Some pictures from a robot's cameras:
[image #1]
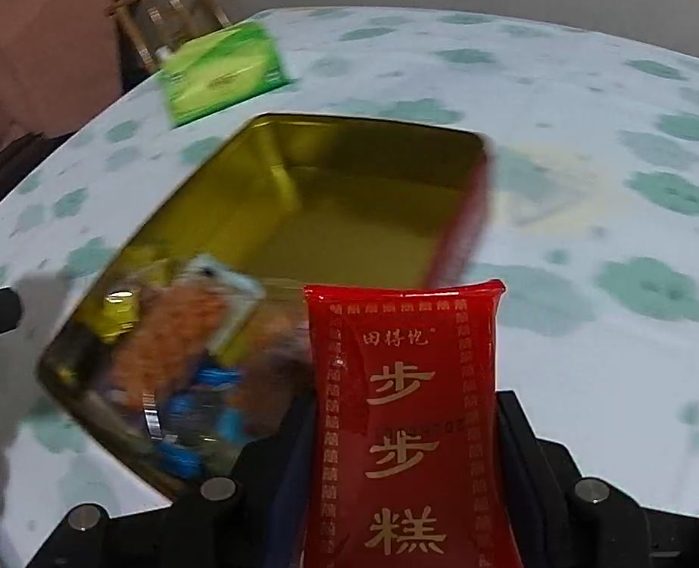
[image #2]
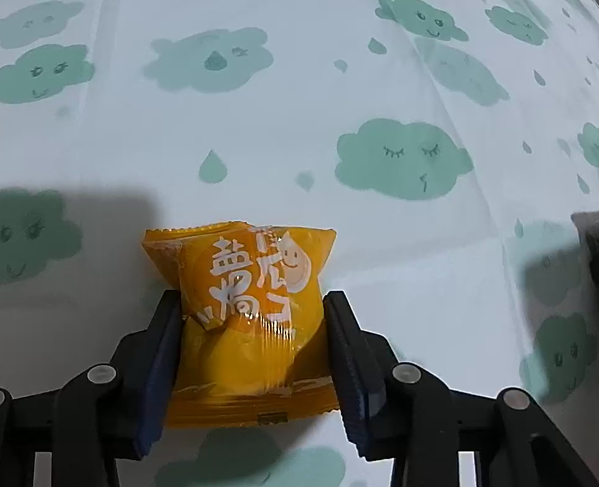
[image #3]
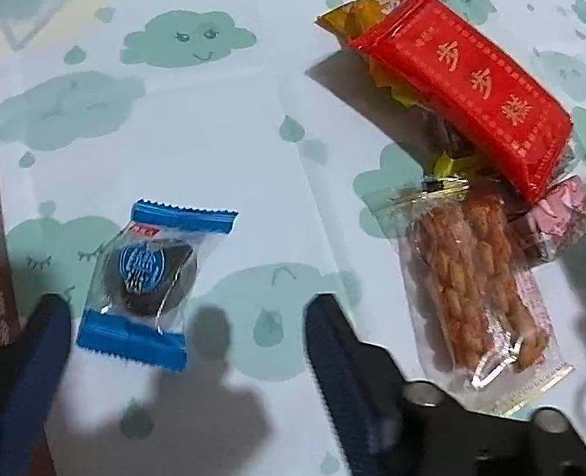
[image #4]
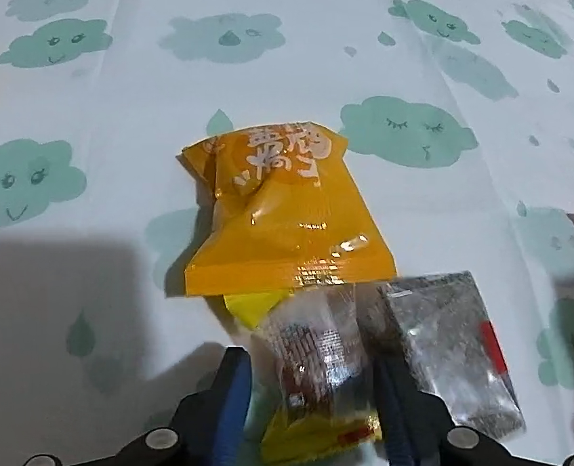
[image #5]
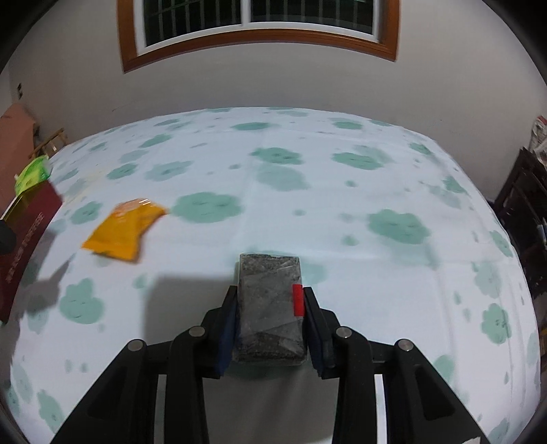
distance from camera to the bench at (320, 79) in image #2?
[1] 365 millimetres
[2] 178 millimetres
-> [2] 178 millimetres
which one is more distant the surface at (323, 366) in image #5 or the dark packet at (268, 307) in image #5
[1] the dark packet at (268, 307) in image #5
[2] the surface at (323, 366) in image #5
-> [1] the dark packet at (268, 307) in image #5
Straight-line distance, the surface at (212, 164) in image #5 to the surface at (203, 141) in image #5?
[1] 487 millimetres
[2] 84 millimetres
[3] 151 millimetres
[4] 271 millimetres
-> [2] 84 millimetres
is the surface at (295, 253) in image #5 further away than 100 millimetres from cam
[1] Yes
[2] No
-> [1] Yes
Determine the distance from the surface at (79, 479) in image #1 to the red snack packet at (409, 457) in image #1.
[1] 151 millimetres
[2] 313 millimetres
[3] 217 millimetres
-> [3] 217 millimetres
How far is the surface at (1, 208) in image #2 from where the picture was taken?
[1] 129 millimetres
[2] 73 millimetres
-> [1] 129 millimetres
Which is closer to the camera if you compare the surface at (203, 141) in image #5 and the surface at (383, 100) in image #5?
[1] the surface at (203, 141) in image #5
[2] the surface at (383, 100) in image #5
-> [1] the surface at (203, 141) in image #5
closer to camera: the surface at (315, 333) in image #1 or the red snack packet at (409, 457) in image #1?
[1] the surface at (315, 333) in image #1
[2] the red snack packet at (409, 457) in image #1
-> [2] the red snack packet at (409, 457) in image #1
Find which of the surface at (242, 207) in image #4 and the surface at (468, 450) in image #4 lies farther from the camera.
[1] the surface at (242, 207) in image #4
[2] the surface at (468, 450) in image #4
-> [1] the surface at (242, 207) in image #4
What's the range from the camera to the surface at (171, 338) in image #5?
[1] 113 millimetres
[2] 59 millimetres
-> [1] 113 millimetres
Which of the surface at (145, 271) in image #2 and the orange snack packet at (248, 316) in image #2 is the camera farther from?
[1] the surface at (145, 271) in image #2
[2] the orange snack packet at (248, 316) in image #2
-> [1] the surface at (145, 271) in image #2
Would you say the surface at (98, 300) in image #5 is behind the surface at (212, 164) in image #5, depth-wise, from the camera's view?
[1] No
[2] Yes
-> [1] No
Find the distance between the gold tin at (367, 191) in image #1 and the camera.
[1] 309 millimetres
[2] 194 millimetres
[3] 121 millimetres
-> [1] 309 millimetres
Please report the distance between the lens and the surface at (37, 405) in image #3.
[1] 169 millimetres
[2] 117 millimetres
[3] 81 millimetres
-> [3] 81 millimetres
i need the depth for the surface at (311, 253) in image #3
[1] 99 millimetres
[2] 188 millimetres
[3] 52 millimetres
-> [2] 188 millimetres
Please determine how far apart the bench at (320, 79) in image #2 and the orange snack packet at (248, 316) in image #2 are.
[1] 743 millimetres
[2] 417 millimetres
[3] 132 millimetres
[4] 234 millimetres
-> [3] 132 millimetres
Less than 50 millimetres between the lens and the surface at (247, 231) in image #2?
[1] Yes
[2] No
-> [2] No
